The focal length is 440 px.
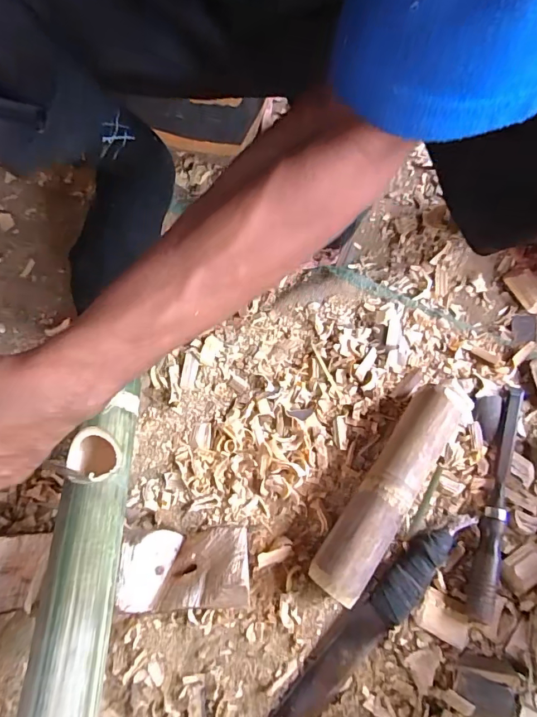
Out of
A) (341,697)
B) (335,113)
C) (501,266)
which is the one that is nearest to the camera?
(335,113)

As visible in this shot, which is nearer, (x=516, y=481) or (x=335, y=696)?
(x=335, y=696)

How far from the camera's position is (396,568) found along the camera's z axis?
43.0cm

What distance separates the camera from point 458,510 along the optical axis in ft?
1.494

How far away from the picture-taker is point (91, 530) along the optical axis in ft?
1.203

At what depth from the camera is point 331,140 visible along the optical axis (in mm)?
233

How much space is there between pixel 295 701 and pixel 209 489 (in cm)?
21.4

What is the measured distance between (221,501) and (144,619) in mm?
135

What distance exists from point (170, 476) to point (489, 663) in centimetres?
36.2

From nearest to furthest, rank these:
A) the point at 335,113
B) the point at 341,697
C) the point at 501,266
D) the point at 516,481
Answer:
the point at 335,113
the point at 341,697
the point at 516,481
the point at 501,266

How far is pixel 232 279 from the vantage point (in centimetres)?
26.3

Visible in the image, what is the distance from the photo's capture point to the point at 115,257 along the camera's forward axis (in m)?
0.444

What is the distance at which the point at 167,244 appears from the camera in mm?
263

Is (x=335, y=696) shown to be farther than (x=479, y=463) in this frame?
No

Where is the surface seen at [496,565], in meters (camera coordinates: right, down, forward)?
(0.224, 0.204, 0.421)

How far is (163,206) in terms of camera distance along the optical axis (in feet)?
1.611

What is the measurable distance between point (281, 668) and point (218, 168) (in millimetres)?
596

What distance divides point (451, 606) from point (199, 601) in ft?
0.810

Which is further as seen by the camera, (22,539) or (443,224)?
(443,224)

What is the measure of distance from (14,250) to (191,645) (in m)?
0.502

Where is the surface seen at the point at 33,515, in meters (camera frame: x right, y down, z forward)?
(-0.245, 0.164, 0.451)

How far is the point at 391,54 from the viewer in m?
0.197

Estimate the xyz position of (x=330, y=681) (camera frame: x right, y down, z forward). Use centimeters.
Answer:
(5.9, 30.5, 40.0)
